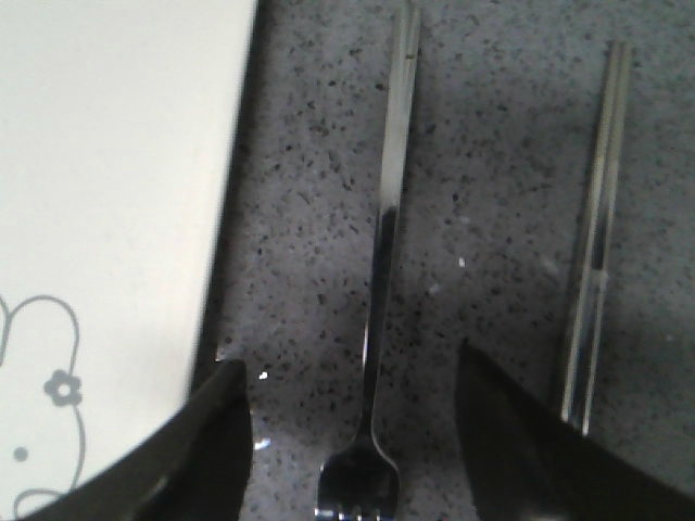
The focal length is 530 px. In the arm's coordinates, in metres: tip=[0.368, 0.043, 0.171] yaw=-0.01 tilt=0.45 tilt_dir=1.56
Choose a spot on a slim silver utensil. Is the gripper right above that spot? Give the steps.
Slim silver utensil: pixel (582, 337)
Going straight down, the gripper lands at: (356, 363)
Offset right in the picture: about 0.072 m
Offset up in the picture: about 0.008 m
Picture right, in the arm's axes = (cos(yaw), sin(yaw)) = (cos(-0.01), sin(-0.01)) = (1.000, -0.010)
Picture up, in the arm's axes = (-sin(yaw), cos(yaw)) = (0.010, 1.000)
Move = offset right * picture right + offset up * picture up = 0.072 * (1.000, -0.010) + 0.008 * (0.010, 1.000) = (0.072, 0.007) m
Goal = tip + move = (0.368, 0.043) + (0.072, 0.007) = (0.440, 0.050) m
Length of the move = sqrt(0.072^2 + 0.007^2) = 0.072 m
Lined up (within 0.02 m)? 0.072 >= 0.02, so no
